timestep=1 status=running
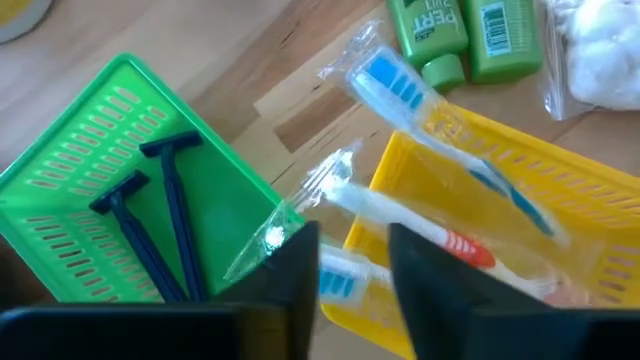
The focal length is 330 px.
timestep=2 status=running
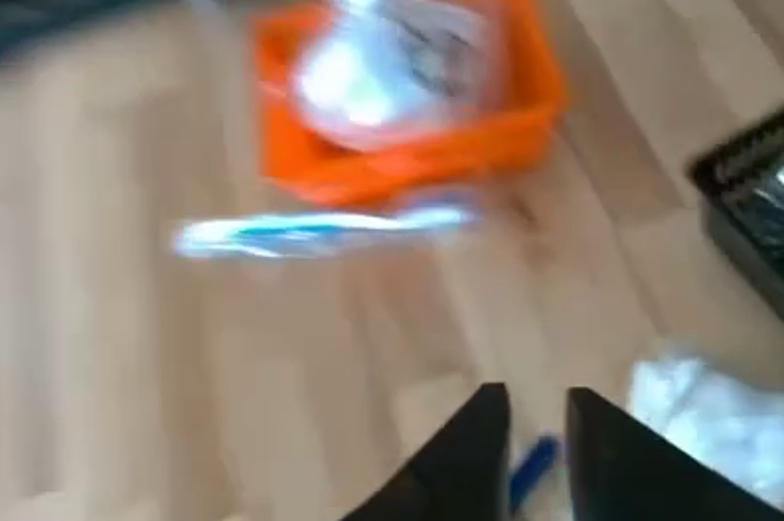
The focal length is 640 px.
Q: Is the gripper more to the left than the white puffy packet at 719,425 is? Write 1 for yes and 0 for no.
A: 1
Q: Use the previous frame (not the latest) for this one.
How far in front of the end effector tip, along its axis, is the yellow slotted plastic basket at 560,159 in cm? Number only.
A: 5.3
